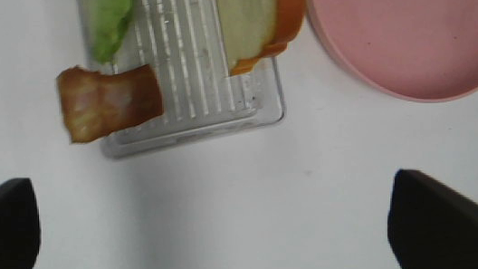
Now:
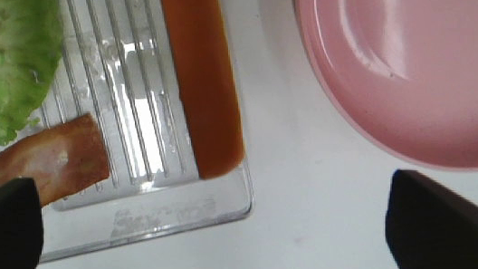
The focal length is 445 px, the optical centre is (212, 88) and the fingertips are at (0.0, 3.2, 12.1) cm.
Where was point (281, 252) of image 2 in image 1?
[296, 181]
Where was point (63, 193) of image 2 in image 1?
[126, 125]
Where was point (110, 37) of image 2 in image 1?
[171, 8]
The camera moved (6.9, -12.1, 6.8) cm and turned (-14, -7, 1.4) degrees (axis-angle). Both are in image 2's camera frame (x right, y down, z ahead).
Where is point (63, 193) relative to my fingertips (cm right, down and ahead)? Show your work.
In image 1: (126, 125)
Lens distortion: small
Corrected for the turn = (126, 125) rotated by (14, 7, -1.4) degrees = (181, 17)
Parallax in y = 17 − 193 = -176 px
Pixels from centre = 17 − 88 = -71 px
Depth = (focal length × move down − pixels from centre × move ahead) / parallax = (445 × (-12.1) − (-71) × 6.8) / (-176) = (-5384.5 − (-482.8)) / (-176) = -4901.7 / (-176) = 27.9 cm
Right of the camera = (x − centre x) × depth / focal length = (63 − 212) × 27.9 / 445 = -9.3 cm
Down from the camera = (y − centre y) × depth / focal length = (193 − 88) × 27.9 / 445 = 6.6 cm
Offset = (right, down, depth) − fingertips = (-9.3, 6.6, 27.9) − (0.0, 3.2, 12.1) = (-9.3, 3.4, 15.8) cm
Between the fingers? no
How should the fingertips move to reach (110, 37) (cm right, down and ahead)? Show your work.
In image 1: (171, 8)
Lens distortion: small
Corrected for the turn = (171, 8) rotated by (14, 7, -1.4) degrees = (221, -111)
Parallax in y = -111 − 37 = -148 px
Pixels from centre = -111 − 88 = -199 px
Depth = (focal length × move down − pixels from centre × move ahead) / parallax = (445 × (-12.1) − (-199) × 6.8) / (-148) = (-5384.5 − (-1353.2)) / (-148) = -4031.3 / (-148) = 27.2 cm
Right of the camera = (x − centre x) × depth / focal length = (110 − 212) × 27.2 / 445 = -6.2 cm
Down from the camera = (y − centre y) × depth / focal length = (37 − 88) × 27.2 / 445 = -3.1 cm
Offset = (right, down, depth) − fingertips = (-6.2, -3.1, 27.2) − (0.0, 3.2, 12.1) = (-6.2, -6.3, 15.1) cm
Between the fingers? no
